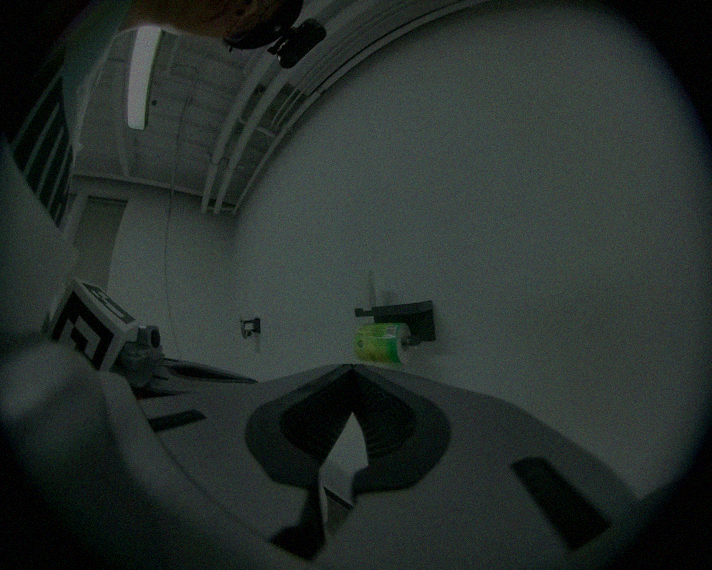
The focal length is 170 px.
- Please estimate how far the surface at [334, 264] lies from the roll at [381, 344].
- Approx. 35.8 centimeters
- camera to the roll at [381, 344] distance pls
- Approx. 31.3 centimeters
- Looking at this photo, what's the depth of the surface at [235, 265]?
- Approx. 171.5 centimeters
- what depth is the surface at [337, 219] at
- Approx. 59.9 centimeters
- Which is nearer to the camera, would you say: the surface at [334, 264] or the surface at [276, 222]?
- The surface at [334, 264]
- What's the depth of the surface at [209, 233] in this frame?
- Approx. 177.4 centimeters
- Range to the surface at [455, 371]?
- Approx. 31.3 centimeters
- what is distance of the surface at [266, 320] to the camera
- Approx. 97.6 centimeters
